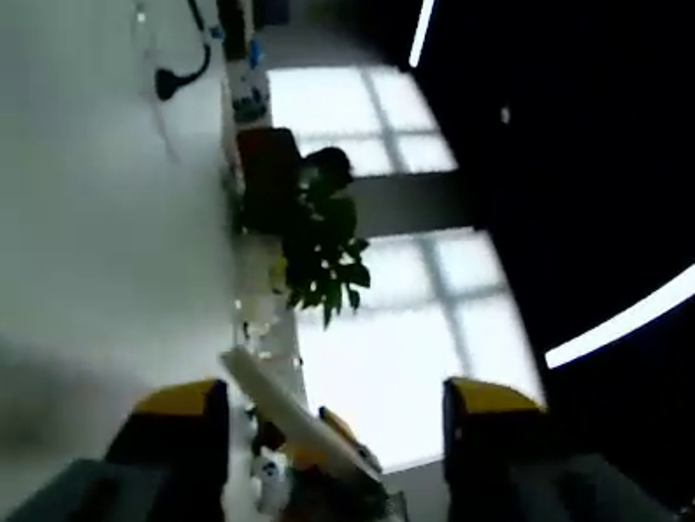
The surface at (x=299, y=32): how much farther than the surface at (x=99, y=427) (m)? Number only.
4.15

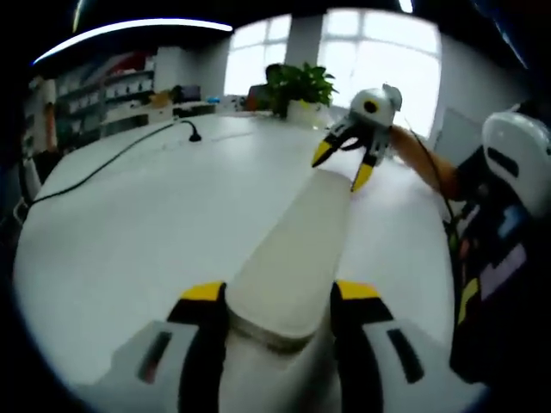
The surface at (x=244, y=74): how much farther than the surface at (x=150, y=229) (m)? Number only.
3.00

